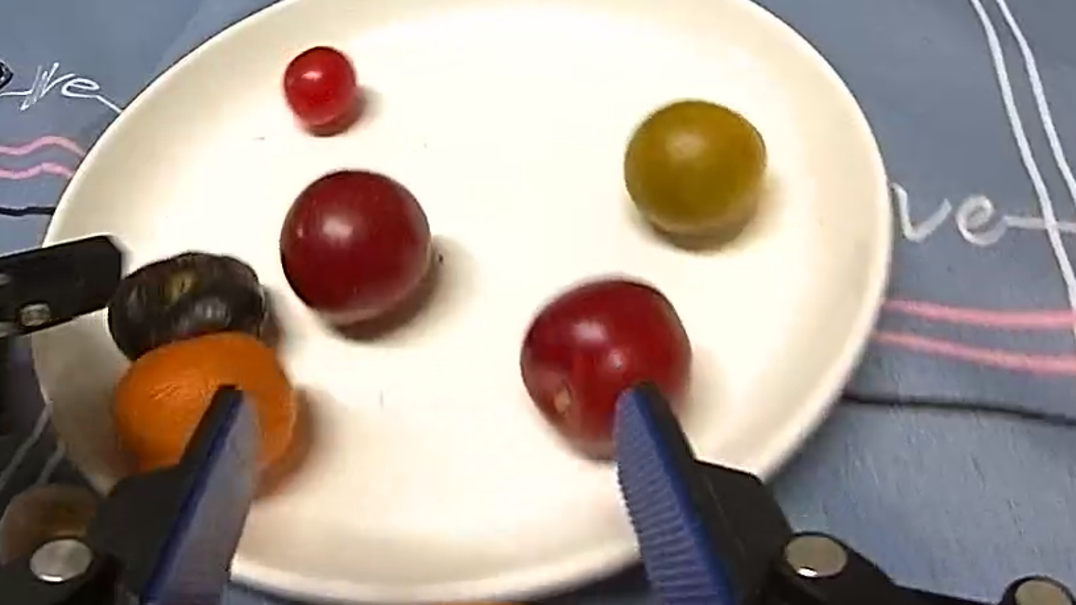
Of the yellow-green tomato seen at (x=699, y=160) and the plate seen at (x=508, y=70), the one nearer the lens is the yellow-green tomato.
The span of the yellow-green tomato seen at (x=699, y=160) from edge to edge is 3.9 cm.
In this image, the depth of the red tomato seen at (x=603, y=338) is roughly 17.1 cm.
